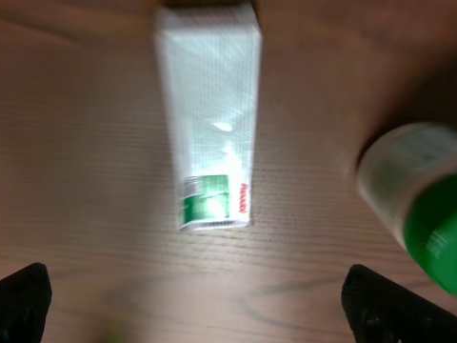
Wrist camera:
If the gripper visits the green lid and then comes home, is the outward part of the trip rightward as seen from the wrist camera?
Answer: yes
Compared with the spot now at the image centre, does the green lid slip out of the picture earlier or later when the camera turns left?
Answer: earlier
